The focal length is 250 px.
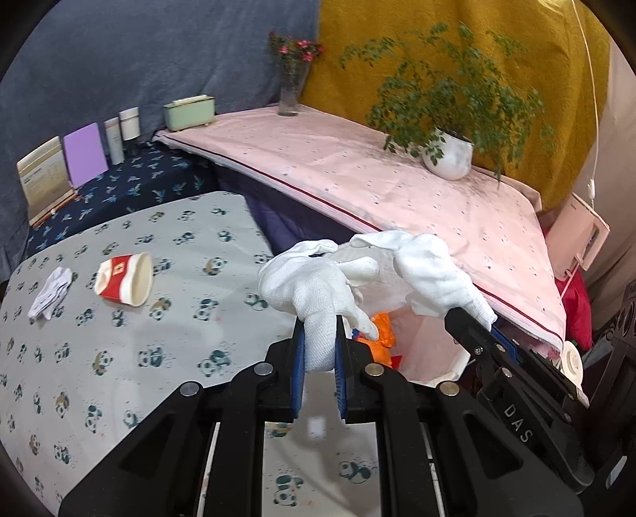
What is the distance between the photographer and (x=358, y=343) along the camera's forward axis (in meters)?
0.094

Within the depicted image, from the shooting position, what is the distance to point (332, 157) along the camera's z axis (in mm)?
611

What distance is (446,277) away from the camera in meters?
0.140

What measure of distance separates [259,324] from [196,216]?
10.30 inches

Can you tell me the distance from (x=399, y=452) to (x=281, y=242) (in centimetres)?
79.8

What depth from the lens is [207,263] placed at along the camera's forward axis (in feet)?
1.096

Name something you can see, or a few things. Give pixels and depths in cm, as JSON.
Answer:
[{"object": "white cotton glove", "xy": [313, 290], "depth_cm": 12.8}, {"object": "pink-covered ledge", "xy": [378, 179], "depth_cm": 54.6}, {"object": "flower vase", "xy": [289, 95], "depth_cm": 93.5}, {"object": "potted plant", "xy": [449, 155], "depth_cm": 57.9}, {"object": "green box", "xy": [190, 113], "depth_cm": 69.6}, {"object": "table", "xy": [119, 338], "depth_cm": 22.0}]

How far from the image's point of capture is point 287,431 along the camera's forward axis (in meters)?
0.190

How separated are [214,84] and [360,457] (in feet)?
4.118

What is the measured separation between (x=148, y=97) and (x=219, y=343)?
100.0cm

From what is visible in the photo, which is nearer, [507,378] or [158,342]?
[507,378]

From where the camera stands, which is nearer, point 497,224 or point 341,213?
point 341,213

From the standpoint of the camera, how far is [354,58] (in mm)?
772

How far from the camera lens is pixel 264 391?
0.229 feet

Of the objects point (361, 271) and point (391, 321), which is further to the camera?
point (391, 321)

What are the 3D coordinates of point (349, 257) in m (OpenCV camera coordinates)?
(0.021, 0.000, 0.169)

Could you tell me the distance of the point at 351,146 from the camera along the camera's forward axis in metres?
0.702

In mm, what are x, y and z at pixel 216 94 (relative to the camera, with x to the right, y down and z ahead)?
(-461, -741, 852)
